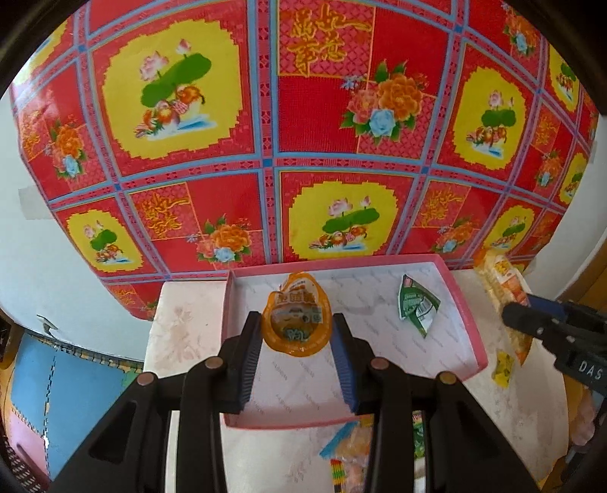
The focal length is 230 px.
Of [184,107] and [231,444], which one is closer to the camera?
[184,107]

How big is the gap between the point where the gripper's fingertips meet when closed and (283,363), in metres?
0.11

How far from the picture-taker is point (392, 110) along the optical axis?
0.14 meters

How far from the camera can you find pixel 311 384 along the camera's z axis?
0.20 m

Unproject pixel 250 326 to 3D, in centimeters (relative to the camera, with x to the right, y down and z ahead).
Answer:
(-2.0, 3.1, 10.3)

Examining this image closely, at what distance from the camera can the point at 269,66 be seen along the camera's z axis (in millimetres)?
117

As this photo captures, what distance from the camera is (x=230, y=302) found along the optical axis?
0.24 metres

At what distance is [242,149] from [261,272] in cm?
14.3

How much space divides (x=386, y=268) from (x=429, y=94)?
21.6 centimetres

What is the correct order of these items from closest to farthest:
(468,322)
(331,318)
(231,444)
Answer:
1. (331,318)
2. (231,444)
3. (468,322)

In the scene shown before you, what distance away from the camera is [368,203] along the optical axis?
0.22 metres

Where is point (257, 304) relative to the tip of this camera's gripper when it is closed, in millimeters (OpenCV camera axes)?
(-42, 18, 132)

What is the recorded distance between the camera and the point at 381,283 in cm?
28.4

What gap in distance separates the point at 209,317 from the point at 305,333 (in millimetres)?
179

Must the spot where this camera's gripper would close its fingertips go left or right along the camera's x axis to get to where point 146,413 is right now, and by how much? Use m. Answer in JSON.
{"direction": "left", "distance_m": 0.046}

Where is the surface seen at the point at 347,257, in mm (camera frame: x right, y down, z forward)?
(64, -1, 272)

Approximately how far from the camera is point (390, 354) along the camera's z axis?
0.22 m

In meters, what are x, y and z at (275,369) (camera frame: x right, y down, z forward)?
(-0.018, 0.111, 0.213)

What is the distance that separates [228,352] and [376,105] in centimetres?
18.8

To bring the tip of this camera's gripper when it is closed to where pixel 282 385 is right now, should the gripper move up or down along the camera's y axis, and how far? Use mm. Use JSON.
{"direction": "down", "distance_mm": 89}

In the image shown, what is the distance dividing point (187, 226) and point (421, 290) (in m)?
0.27

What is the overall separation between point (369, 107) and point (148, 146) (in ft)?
0.59

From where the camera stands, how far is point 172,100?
12.4 cm

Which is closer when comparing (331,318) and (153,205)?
(331,318)

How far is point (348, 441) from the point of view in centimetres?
15.2

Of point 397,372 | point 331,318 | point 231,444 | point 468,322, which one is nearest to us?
point 397,372

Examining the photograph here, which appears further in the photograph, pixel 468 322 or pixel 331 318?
pixel 468 322
